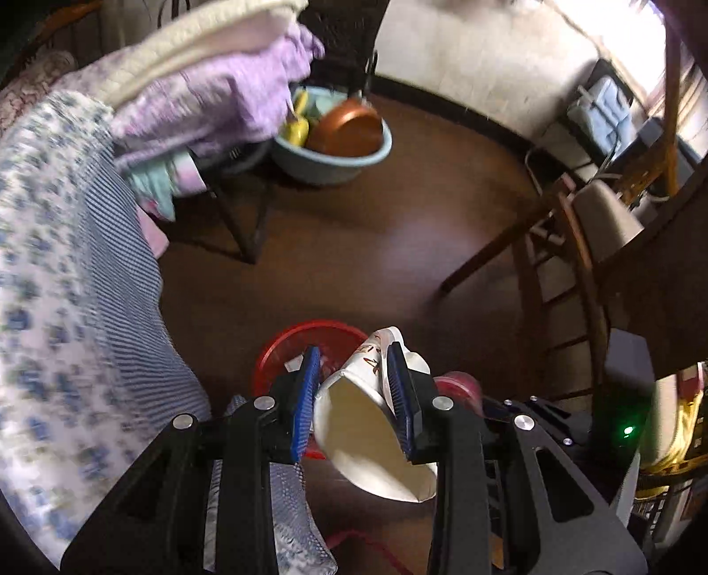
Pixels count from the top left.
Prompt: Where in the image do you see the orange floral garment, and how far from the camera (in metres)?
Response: Not found

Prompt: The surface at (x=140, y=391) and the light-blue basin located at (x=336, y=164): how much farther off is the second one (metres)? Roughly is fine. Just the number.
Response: 0.45

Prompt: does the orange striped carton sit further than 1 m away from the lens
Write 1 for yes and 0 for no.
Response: No orange striped carton in this image

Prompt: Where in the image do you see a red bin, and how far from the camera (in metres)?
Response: (x=305, y=336), 0.42 m

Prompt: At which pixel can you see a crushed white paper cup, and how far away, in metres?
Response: (x=367, y=420), 0.11 m

